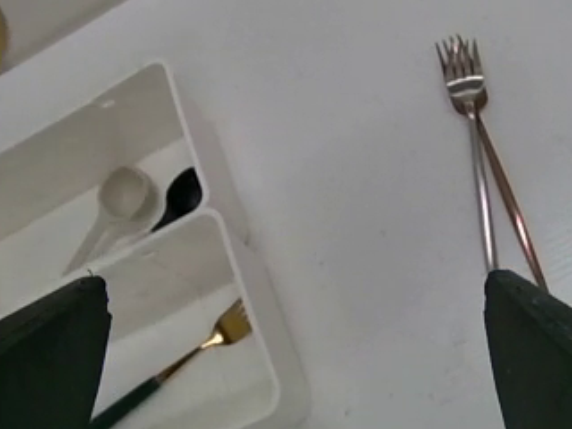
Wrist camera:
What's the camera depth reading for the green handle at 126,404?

Approximately 541 mm.

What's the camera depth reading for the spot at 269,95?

Approximately 600 mm.

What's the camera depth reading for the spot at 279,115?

Approximately 588 mm.

